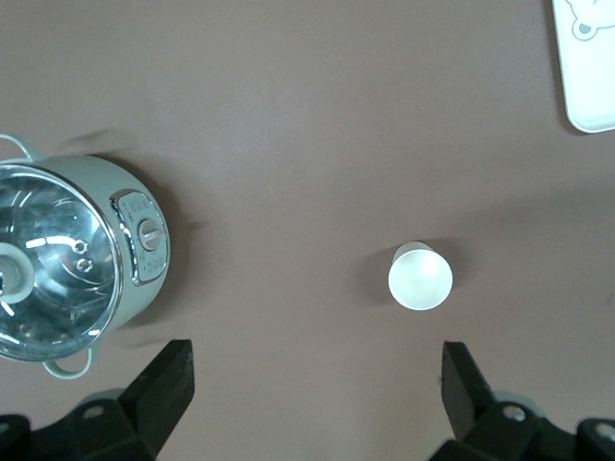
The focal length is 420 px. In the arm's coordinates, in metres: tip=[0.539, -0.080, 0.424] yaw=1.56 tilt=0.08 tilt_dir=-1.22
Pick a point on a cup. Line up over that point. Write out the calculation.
Cup: pixel (420, 273)
Where the gripper would land: (361, 212)
Error right in the image ≈ 0.073 m
Error up in the image ≈ -0.064 m
Image right, in the arm's axes = (cos(yaw), sin(yaw)) = (cos(1.56), sin(1.56)) = (0.011, 1.000)
Image up, in the arm's axes = (-sin(yaw), cos(yaw)) = (-1.000, 0.011)
Move = error right · image right + error up · image up = 0.073 · (0.011, 1.000) + (-0.064) · (-1.000, 0.011) = (0.065, 0.072) m
Goal = tip + move = (0.539, -0.080) + (0.065, 0.072) = (0.604, -0.008) m
Length of the move = √(0.065² + 0.072²) = 0.097 m
Lined up before the move (within 0.02 m)? 0.097 ≥ 0.02, so no
